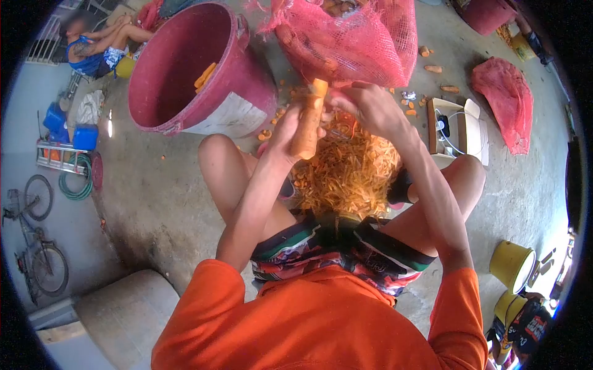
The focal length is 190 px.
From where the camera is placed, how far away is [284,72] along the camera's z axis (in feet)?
3.041

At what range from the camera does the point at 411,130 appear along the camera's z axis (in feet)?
0.894

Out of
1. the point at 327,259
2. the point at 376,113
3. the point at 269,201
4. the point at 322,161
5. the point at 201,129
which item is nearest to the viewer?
the point at 376,113

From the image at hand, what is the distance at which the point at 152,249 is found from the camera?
3.664 ft

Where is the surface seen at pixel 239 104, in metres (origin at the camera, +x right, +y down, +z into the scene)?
(-0.151, -0.246, 0.530)

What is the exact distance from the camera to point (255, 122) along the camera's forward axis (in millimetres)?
731

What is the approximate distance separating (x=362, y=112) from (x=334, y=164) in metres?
0.474

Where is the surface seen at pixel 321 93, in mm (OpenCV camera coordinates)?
(53, -155, 293)

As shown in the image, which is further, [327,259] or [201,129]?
[201,129]

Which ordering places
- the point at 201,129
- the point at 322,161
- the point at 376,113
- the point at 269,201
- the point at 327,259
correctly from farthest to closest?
the point at 322,161, the point at 201,129, the point at 327,259, the point at 269,201, the point at 376,113

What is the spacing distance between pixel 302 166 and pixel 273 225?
0.456m

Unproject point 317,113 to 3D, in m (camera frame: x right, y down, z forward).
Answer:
(0.046, -0.118, 0.295)

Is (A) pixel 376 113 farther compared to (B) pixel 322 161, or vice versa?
(B) pixel 322 161

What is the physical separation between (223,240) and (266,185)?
13.9cm

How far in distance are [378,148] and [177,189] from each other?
1.082m

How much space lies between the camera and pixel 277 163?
1.083 feet

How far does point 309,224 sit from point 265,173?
0.724ft

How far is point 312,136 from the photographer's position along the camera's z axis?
300 millimetres

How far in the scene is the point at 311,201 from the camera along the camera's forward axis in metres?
0.836

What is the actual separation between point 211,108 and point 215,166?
17.7cm

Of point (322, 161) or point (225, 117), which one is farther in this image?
point (322, 161)

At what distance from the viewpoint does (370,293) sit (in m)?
0.342

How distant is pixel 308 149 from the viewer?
0.298 metres
